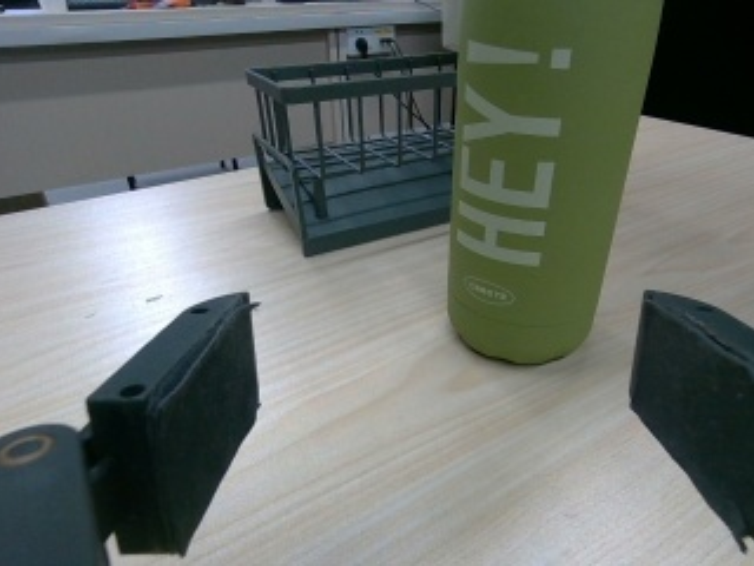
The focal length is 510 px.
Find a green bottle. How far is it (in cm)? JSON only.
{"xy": [557, 53], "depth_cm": 16.3}
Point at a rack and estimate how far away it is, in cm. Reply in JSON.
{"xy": [354, 175], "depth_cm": 38.9}
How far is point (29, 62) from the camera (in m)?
1.232
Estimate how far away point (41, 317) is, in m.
0.276
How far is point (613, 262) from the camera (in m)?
0.321
